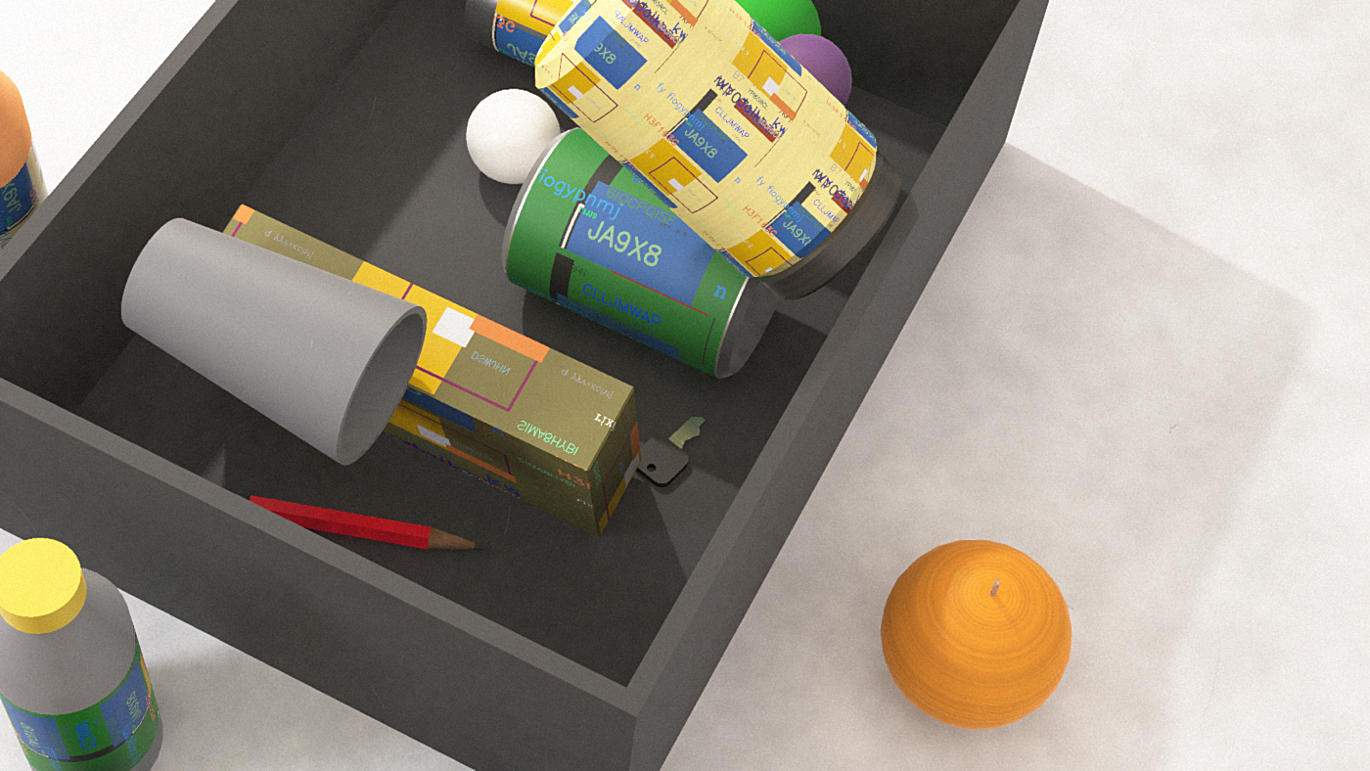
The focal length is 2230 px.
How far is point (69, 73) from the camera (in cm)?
104.7
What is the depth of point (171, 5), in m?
1.074
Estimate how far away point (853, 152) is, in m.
0.867
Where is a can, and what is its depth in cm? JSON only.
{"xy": [629, 260], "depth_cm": 93.1}
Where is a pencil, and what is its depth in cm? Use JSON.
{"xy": [363, 525], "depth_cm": 91.6}
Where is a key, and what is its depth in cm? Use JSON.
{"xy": [668, 453], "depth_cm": 95.2}
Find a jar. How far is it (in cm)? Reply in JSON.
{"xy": [724, 133], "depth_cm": 84.5}
